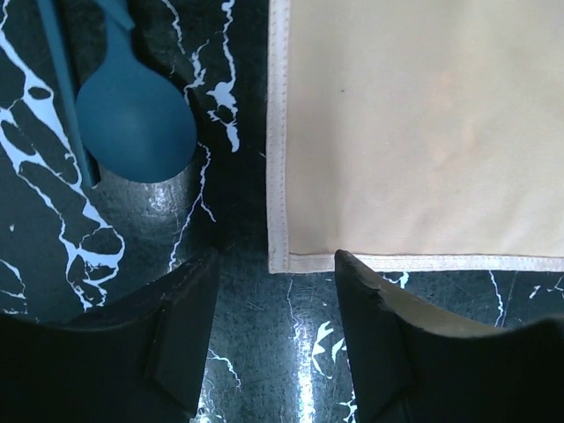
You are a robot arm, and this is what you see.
1. Check if the table at (282, 344) is closer to camera than the blue spoon at (134, 119).
No
2. Which is nearest the camera out of the spot at (390, 365) and the spot at (14, 93)?
spot at (390, 365)
3. Looking at this photo, is the spot at (131, 18) farther from the camera than the spot at (245, 294)?
No
4. What's the distance from my viewpoint to the spot at (305, 210) in cm? Just the number.
15.1
5. Estimate the true distance between the blue spoon at (134, 119) and the table at (282, 344). I need it in cm. Just the number.
12.6
6. How far is the spot at (390, 365) to the spot at (515, 36) in cm? Just the number.
13.7
7. Is the spot at (345, 378) more distant from the camera than 15 cm?
Yes
